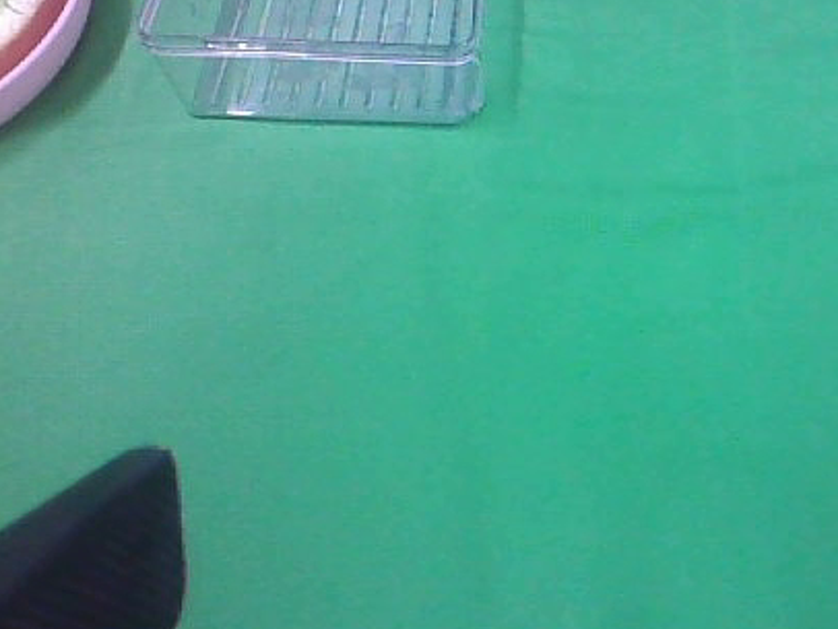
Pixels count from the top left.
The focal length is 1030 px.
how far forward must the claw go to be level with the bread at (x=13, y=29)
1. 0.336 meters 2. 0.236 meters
1
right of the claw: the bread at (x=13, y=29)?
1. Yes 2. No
2
